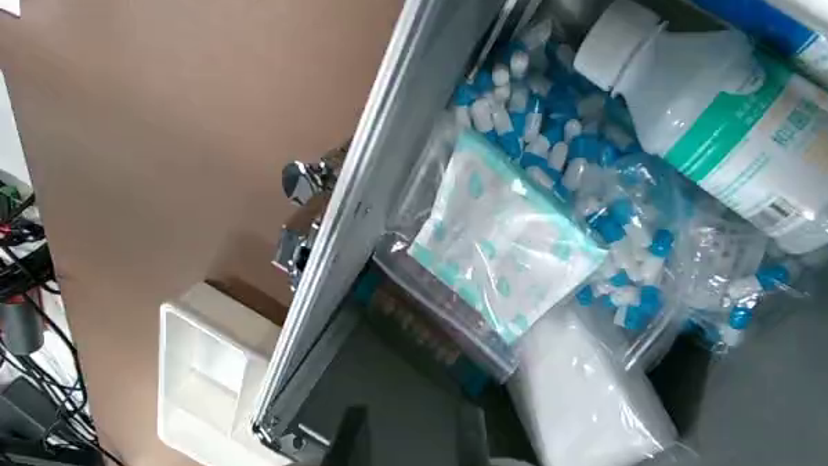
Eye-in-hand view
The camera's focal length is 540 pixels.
(1) Hey, is the hand aimed at the small teal packet to within about 1 in? Answer in JSON.
Solution: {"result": false}
(2) if the hand moves 1 in straight ahead, does it still fall short of the small teal packet
Answer in JSON.
Solution: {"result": true}
(3) Work out how the tool tip must move in its own frame to touch the white disinfectant bottle. I need it in inches. A rough figure will do. Answer in JSON. Use signs: + is right and down and forward.
Solution: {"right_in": 4, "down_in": -4, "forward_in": 1}
